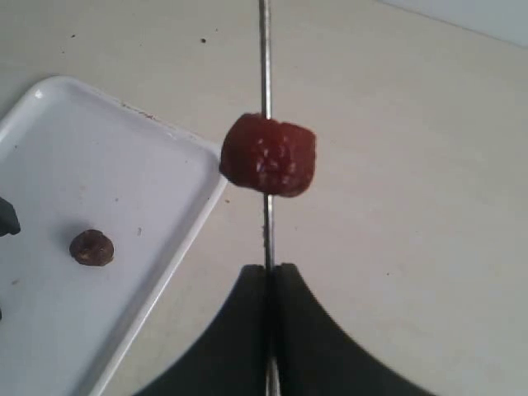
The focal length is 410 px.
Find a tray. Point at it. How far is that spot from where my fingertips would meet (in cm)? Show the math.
Where the fingertips would meet: pixel (267, 296), depth ~ 12.0 cm
Tray: pixel (88, 161), depth ~ 33.1 cm
Forward = object depth - fingertip depth = 33.1 - 12.0 = 21.1 cm
Right of the fingertips ~ -14.2 cm
Down from the fingertips ~ -5.1 cm
Straight-line distance = sqrt(forward**2 + right**2 + down**2) = sqrt(21.1**2 + (-14.2)**2 + (-5.1)**2) = 25.9 cm
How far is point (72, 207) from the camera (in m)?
0.32
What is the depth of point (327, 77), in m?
0.36
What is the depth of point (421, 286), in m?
0.29
